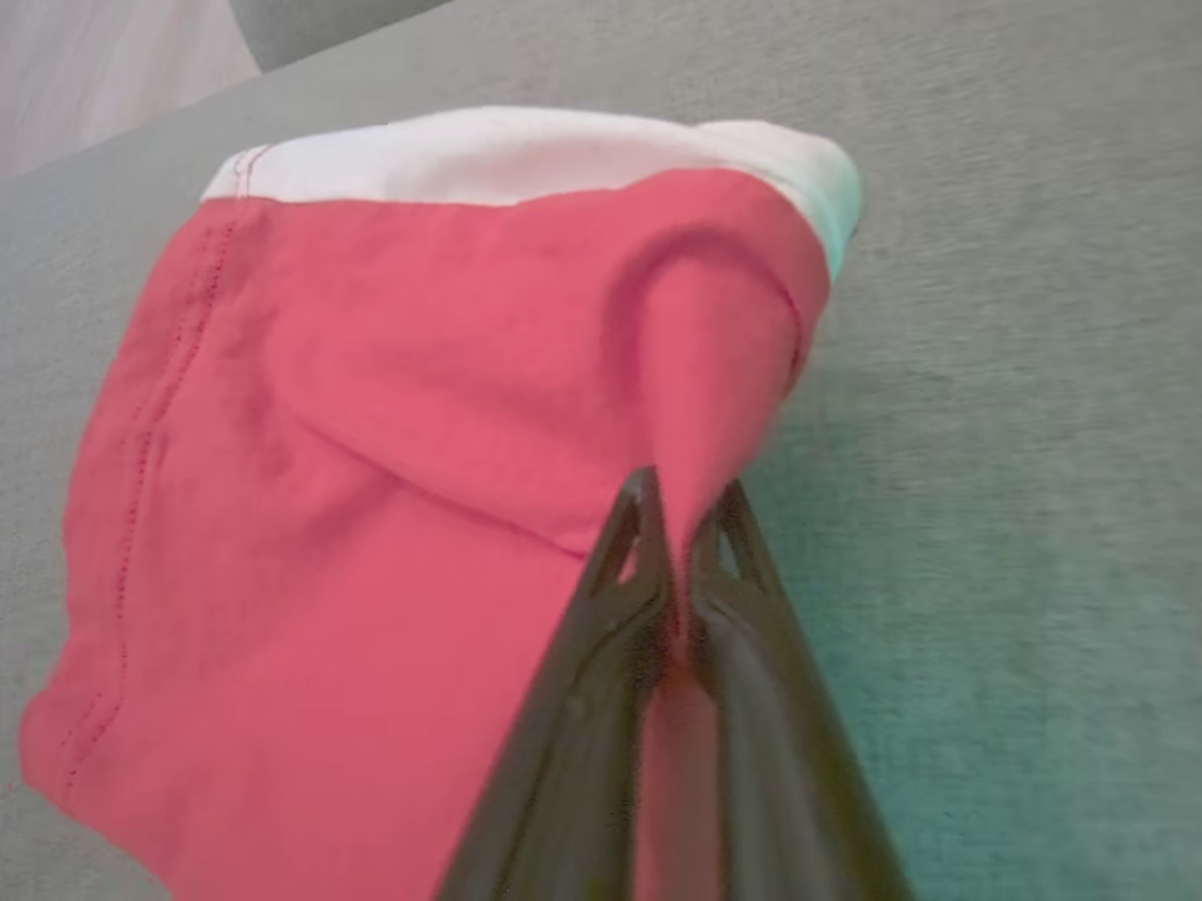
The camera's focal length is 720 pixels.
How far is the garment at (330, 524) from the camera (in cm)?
13.9
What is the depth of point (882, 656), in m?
0.143
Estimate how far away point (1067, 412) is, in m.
0.149
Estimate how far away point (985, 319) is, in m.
0.161
